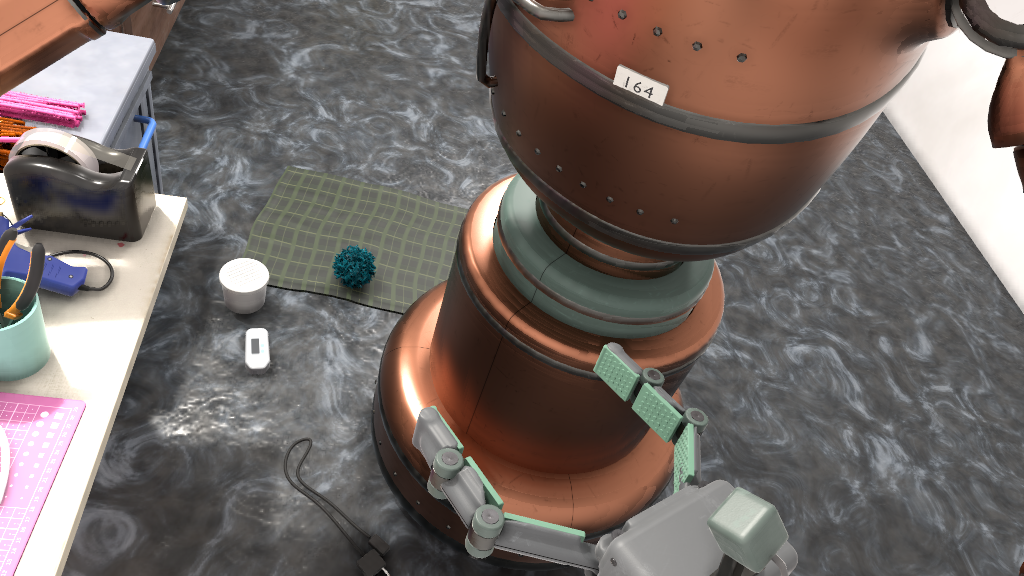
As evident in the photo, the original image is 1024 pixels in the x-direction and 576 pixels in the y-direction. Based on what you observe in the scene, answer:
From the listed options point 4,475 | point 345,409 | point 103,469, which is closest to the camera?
point 4,475

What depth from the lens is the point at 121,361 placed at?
31.92 inches

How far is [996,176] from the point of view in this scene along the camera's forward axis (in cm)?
214.0

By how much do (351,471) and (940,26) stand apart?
1024 millimetres

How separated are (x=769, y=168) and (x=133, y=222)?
2.396 ft

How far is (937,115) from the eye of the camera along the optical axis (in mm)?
2386

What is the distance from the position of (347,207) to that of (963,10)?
1321 millimetres

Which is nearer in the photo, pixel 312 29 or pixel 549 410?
pixel 549 410

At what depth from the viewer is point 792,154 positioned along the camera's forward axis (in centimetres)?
62.3

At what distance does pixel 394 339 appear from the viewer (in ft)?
3.943

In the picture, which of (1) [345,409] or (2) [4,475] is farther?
(1) [345,409]

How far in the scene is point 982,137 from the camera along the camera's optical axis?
220.4 cm

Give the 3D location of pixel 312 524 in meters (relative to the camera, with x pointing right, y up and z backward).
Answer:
(-0.308, -0.365, -1.149)

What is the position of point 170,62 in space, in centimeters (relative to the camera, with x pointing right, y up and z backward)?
(-84.3, 55.7, -183.7)

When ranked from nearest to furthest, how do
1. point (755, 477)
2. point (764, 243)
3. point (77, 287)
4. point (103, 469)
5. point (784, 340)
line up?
point (77, 287)
point (103, 469)
point (755, 477)
point (784, 340)
point (764, 243)

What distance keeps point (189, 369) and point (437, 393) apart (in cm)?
46.7

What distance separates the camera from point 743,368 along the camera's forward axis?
1.605m

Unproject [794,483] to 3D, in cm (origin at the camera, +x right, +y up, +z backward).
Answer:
(54.3, -37.6, -142.9)

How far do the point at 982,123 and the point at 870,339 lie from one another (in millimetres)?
926

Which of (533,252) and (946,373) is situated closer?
(533,252)

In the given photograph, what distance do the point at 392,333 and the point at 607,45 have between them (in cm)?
75.0

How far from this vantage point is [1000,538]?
1461 millimetres

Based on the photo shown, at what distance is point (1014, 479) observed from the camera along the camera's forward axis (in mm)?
1579
